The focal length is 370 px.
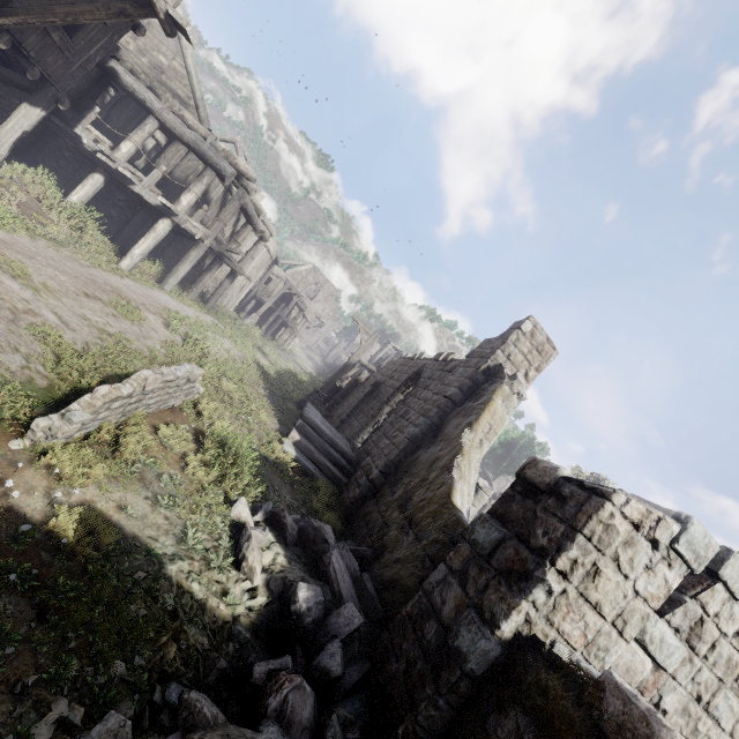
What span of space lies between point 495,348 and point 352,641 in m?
7.19

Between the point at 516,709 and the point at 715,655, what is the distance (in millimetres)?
3237

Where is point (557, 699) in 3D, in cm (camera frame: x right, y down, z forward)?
(157, 276, 310)

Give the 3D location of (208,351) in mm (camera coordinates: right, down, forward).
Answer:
(-4472, -497, 10258)

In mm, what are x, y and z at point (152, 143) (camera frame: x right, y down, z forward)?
(-12039, -12553, 20547)

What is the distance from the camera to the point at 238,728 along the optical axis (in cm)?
298

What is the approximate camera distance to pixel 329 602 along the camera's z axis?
5.00 metres

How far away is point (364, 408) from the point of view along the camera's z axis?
1708 cm

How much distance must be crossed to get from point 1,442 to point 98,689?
2577mm

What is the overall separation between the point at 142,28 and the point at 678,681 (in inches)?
680

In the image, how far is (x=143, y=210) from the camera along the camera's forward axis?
45.1 ft

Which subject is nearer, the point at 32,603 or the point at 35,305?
the point at 32,603

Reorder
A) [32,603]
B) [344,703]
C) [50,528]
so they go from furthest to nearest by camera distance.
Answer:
[344,703] > [50,528] > [32,603]

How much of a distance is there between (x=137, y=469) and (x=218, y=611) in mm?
2126

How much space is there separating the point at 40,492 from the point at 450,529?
17.1ft

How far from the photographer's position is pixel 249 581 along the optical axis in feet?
15.4

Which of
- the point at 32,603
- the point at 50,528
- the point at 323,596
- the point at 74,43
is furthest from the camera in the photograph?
the point at 74,43

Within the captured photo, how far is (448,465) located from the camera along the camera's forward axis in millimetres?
7359

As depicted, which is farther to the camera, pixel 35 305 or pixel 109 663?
pixel 35 305

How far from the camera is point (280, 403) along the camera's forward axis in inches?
530

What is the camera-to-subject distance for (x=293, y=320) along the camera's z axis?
3969 centimetres

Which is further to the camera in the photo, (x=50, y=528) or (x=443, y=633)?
(x=443, y=633)

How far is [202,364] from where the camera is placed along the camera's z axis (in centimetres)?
959
